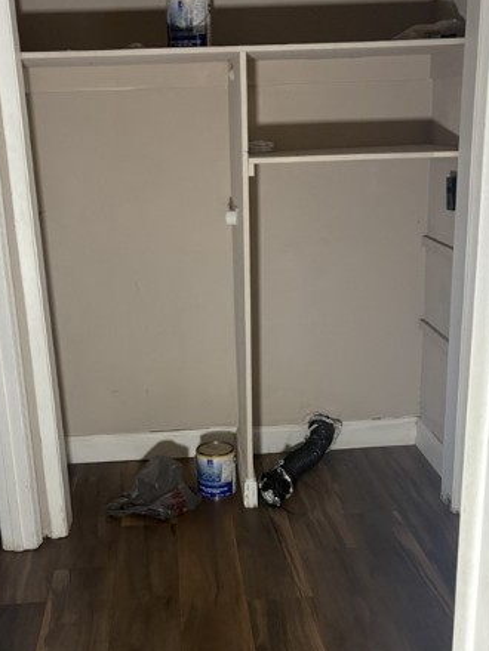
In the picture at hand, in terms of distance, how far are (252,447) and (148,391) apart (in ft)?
1.77

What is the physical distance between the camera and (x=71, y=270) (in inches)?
134

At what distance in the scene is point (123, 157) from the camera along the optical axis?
334 cm

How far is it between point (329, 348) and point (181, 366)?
2.12 ft

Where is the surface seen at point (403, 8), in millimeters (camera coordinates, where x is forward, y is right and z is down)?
(3338, 607, -1209)

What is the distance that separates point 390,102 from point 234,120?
0.77 m

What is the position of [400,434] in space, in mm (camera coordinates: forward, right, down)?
(3713, 701, 491)

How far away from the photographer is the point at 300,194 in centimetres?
345

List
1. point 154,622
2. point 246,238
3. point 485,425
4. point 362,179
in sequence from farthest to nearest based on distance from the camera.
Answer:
point 362,179 > point 246,238 > point 154,622 > point 485,425

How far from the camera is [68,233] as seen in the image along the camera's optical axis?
11.1 feet

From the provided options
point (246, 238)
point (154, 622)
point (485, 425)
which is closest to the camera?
point (485, 425)

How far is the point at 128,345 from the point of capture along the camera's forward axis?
351 cm

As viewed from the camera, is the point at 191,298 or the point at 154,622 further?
the point at 191,298

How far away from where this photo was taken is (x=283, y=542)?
2.89m

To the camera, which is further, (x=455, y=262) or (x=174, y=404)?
(x=174, y=404)

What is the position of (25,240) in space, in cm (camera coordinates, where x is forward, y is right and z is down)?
(273, -72, -28)

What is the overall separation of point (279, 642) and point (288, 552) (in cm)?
53

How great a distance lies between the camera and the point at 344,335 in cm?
360

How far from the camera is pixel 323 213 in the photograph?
3480 mm

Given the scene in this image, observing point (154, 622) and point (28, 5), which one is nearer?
point (154, 622)

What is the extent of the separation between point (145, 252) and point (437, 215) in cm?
118

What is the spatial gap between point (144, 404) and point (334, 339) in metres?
0.87

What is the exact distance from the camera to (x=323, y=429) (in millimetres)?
3535
